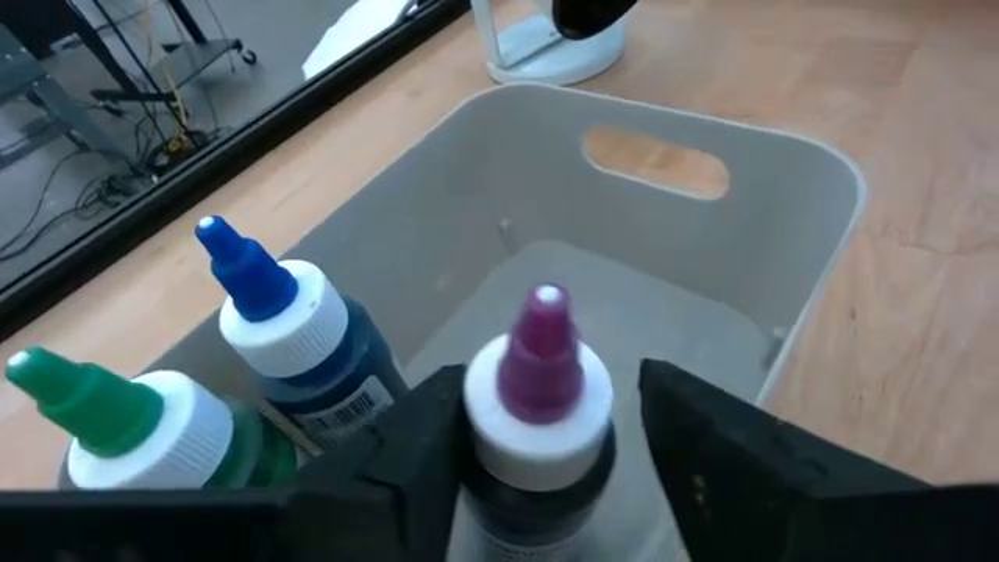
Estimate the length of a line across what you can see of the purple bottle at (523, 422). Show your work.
Physical size ≈ 2.4 cm
Opposite edges: (472, 424), (611, 421)
Size in the image = sqrt((611 - 472)^2 + (424 - 421)^2) = 139 px
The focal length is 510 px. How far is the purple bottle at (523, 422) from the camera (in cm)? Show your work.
Distance = focal length * physical size / size in the image = 510 * 2.4 / 139 = 8.8 cm
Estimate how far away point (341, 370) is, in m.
0.127
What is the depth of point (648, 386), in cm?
10.2
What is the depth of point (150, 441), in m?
0.101
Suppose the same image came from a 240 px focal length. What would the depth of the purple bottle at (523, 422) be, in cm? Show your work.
Distance = focal length * physical size / size in the image = 240 * 2.4 / 139 = 4.1 cm
